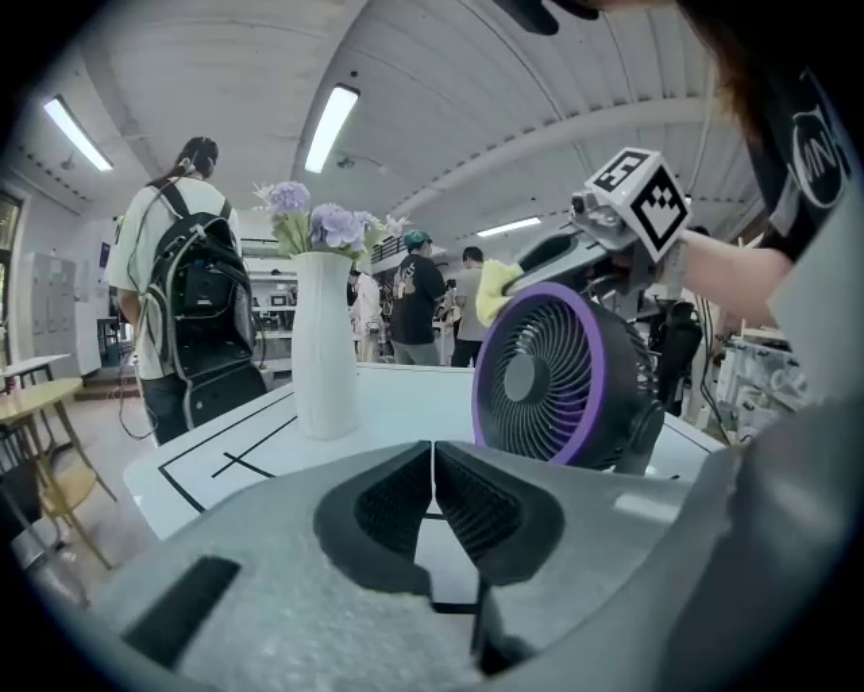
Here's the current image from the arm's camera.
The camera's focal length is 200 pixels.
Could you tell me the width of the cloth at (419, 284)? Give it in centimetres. 30.9
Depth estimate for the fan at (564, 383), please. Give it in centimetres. 13.0
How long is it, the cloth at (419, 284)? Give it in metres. 0.614
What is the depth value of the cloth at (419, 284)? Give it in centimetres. 136.5
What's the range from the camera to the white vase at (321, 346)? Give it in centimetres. 23.2
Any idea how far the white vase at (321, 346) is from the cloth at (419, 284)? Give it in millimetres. 1198
